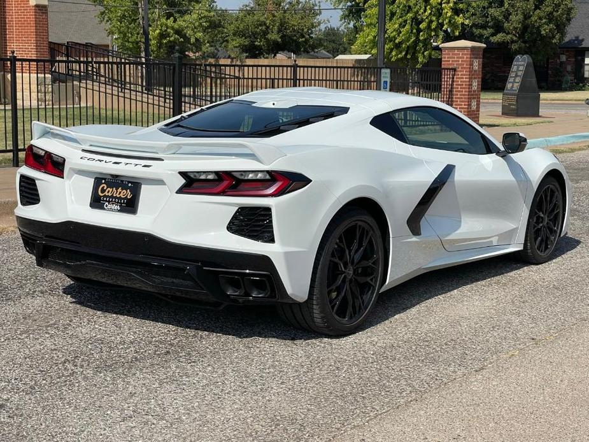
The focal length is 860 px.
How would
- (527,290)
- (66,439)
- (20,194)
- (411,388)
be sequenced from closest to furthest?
(66,439)
(411,388)
(20,194)
(527,290)

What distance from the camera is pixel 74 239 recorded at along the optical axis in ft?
16.5

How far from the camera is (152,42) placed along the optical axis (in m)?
48.9

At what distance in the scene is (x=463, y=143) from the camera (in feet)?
21.4

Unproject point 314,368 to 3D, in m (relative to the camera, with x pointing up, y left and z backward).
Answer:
(-0.80, -0.11, -4.67)

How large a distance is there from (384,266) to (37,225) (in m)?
2.16

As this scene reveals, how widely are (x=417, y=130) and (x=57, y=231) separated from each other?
264 cm

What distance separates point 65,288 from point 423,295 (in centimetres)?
259

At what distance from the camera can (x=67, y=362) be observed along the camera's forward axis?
470cm

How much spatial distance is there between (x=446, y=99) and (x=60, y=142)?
17.4 metres

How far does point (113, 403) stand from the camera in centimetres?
412

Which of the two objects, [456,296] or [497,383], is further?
[456,296]

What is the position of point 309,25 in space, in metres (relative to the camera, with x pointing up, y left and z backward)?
(16.99, -1.27, -75.25)

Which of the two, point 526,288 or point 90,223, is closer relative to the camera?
point 90,223

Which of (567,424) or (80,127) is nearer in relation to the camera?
(567,424)

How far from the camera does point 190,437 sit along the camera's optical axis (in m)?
3.76

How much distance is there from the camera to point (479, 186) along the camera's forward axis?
6.32m

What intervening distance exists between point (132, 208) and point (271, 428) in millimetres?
1616

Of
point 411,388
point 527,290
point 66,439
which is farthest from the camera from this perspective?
point 527,290

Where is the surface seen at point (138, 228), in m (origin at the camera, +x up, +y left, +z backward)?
(-0.04, 0.86, -4.79)

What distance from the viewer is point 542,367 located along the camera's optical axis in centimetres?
475

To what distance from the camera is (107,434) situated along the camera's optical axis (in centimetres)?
378

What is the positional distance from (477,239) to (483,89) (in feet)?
188
